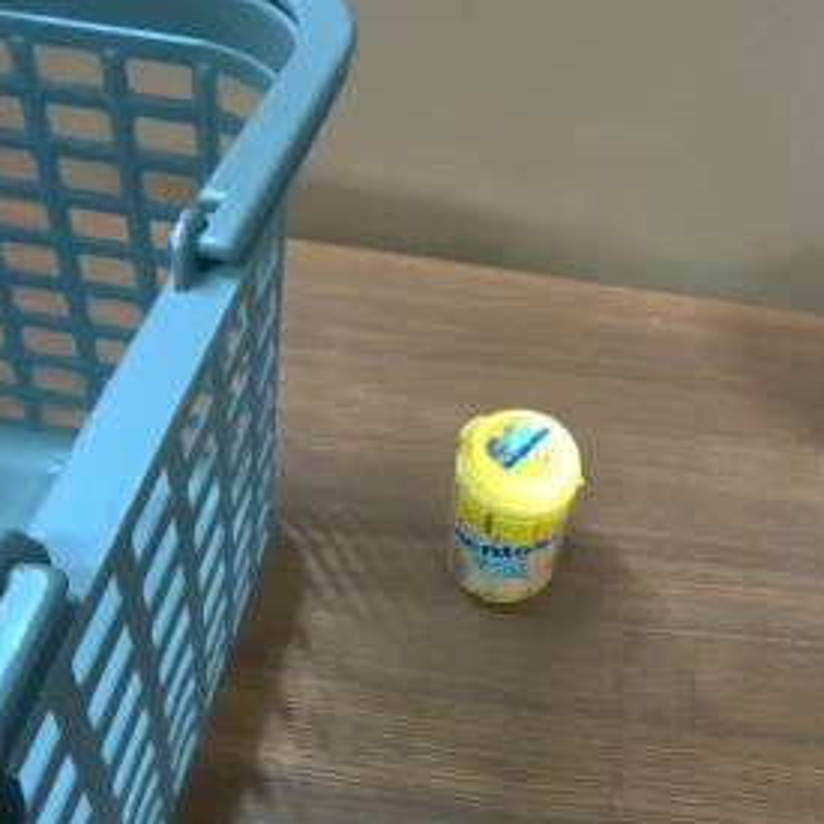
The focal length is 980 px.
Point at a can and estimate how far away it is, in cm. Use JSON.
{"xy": [519, 459], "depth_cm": 43.8}
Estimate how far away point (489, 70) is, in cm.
59.7
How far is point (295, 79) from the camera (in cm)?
27.7
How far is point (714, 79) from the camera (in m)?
0.59
